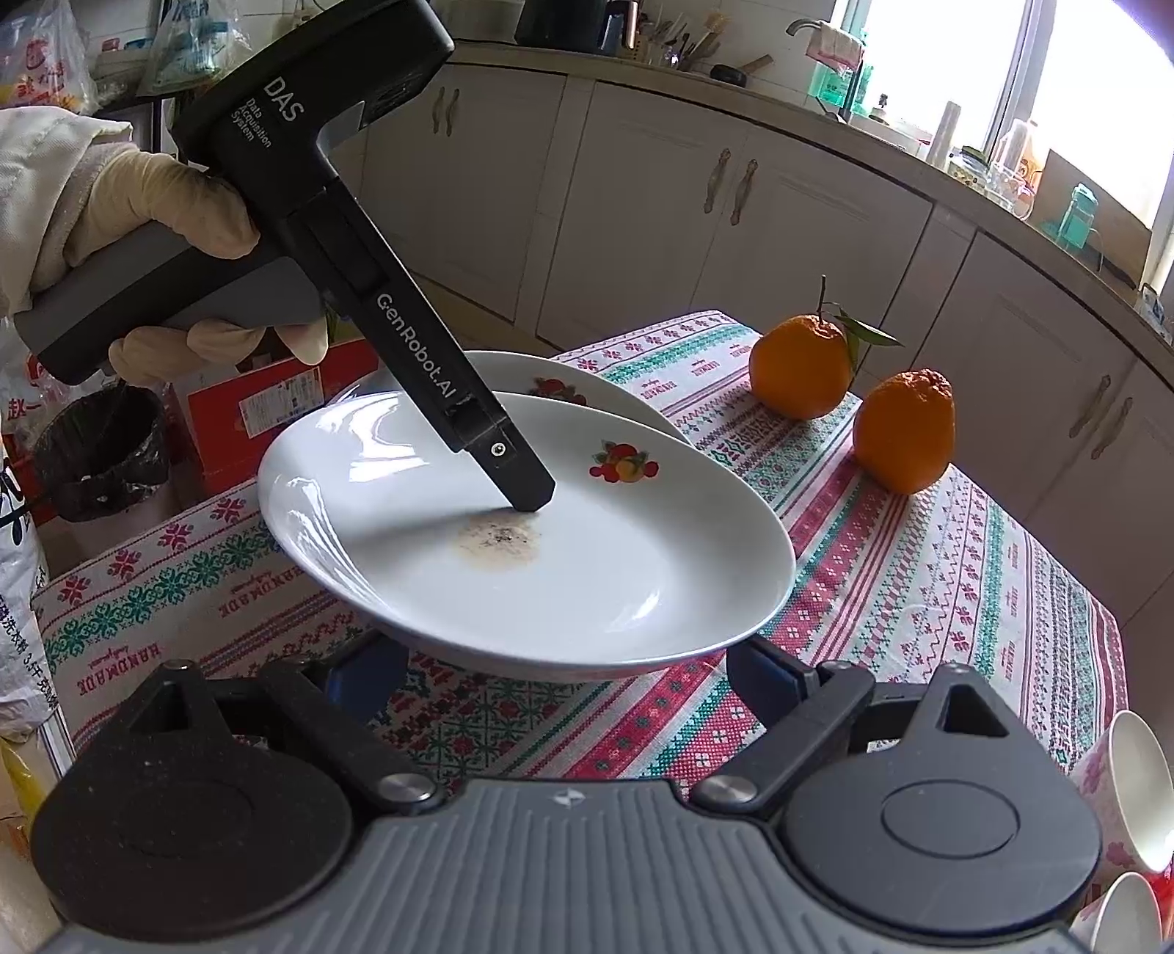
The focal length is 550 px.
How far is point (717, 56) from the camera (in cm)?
110.0
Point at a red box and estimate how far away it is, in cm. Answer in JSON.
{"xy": [234, 419], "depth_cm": 64.4}
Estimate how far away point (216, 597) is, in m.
0.185
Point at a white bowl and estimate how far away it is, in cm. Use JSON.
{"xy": [654, 558], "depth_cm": 17.2}
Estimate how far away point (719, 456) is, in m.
0.335
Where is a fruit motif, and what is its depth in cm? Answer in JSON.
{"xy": [621, 461], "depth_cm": 20.2}
